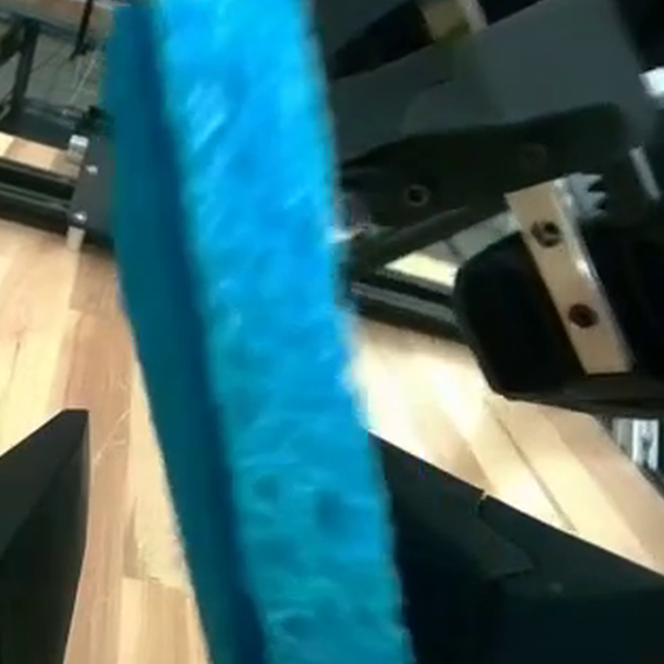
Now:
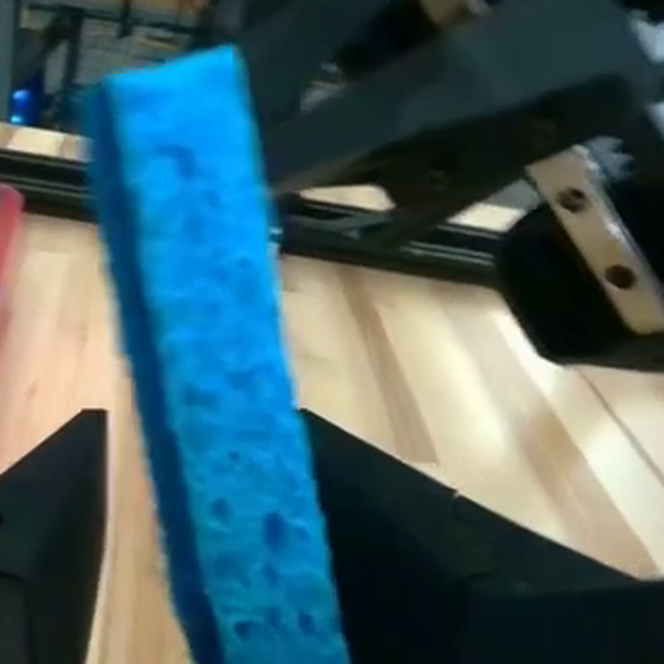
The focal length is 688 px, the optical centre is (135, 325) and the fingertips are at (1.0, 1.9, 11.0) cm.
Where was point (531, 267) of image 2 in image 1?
[494, 299]
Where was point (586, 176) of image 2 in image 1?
[561, 211]
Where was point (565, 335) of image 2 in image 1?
[518, 370]
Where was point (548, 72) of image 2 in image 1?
[552, 94]
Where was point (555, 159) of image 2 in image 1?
[533, 190]
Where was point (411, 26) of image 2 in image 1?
[408, 37]
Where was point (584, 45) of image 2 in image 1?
[591, 71]
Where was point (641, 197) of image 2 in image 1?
[611, 238]
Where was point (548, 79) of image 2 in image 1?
[552, 100]
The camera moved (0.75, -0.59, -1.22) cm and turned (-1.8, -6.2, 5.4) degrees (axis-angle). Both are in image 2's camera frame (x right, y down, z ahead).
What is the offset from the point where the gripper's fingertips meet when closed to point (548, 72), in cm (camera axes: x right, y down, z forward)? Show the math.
Match in image 1: (552, 94)
Lens distortion: small
With the camera's turn undone = (552, 94) rotated by (1.8, 6.2, -5.4) degrees = (640, 6)
Disparity in x = 640 - 548 = 92 px
Pixels from centre = 640 - 135 = 505 px
Depth = (focal length * move right - pixels from centre * move ahead) / disparity = (688 * 0.75 - 505 * (-1.22)) / 92 = (516 - (-616.1)) / 92 = 1132.1 / 92 = 12.3 cm
Right of the camera = (x - centre x) * depth / focal length = (548 - 135) * 12.3 / 688 = 7.4 cm
Down from the camera = (y - centre y) * depth / focal length = (72 - 325) * 12.3 / 688 = -4.5 cm
Offset = (right, down, depth) - fingertips = (7.4, -4.5, 12.3) - (1.0, 1.9, 11.0) = (6.4, -6.4, 1.3) cm
If I closed now, would that point be between the fingertips? no
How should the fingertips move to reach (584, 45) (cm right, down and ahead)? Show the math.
Match in image 1: (591, 71)
Lens distortion: small
With the camera's turn undone = (591, 71) rotated by (1.8, 6.2, -5.4) degrees = (684, -26)
Disparity in x = 684 - 584 = 100 px
Pixels from centre = 684 - 135 = 549 px
Depth = (focal length * move right - pixels from centre * move ahead) / disparity = (688 * 0.75 - 549 * (-1.22)) / 100 = (516 - (-669.78)) / 100 = 1185.78 / 100 = 11.9 cm
Right of the camera = (x - centre x) * depth / focal length = (584 - 135) * 11.9 / 688 = 7.8 cm
Down from the camera = (y - centre y) * depth / focal length = (45 - 325) * 11.9 / 688 = -4.8 cm
Offset = (right, down, depth) - fingertips = (7.8, -4.8, 11.9) - (1.0, 1.9, 11.0) = (6.8, -6.7, 0.9) cm
If I closed now, would that point be between the fingertips? no
